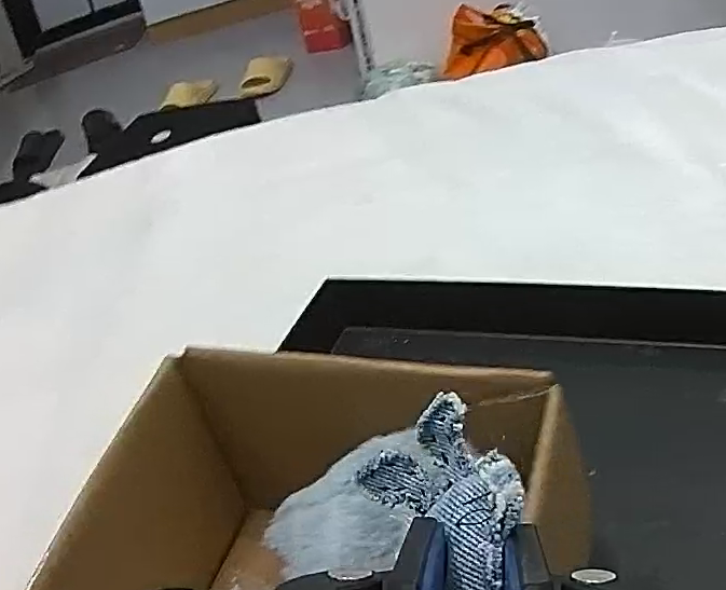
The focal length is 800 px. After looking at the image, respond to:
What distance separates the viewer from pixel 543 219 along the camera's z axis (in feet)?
1.65

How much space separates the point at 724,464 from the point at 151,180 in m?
0.55

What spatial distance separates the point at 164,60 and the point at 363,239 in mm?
2211

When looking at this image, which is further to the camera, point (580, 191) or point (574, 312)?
point (580, 191)

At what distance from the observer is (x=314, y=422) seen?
11.85 inches

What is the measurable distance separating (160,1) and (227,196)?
232.3cm

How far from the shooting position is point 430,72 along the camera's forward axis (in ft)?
5.04

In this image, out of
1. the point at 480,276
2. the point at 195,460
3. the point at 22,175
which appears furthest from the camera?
the point at 22,175

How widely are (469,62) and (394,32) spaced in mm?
202

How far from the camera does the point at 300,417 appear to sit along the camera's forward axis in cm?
30.3

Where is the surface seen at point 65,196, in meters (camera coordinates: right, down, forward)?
(-0.288, -0.096, 0.733)

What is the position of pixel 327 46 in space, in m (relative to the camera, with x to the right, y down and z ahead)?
(-0.111, -0.692, 2.174)

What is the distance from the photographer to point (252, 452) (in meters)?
0.32

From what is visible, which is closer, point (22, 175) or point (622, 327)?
point (622, 327)

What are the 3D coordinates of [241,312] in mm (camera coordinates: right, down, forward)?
(-77, 10, 504)

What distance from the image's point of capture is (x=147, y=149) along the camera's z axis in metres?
1.35

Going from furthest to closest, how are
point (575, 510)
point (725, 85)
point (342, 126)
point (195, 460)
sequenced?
1. point (342, 126)
2. point (725, 85)
3. point (195, 460)
4. point (575, 510)

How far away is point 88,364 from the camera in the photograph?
504 millimetres

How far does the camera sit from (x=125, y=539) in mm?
270

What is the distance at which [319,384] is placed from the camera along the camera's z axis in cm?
28.9

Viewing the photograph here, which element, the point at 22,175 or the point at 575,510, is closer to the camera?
the point at 575,510

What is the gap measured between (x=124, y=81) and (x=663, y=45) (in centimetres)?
213.3

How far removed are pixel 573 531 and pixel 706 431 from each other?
0.12 metres
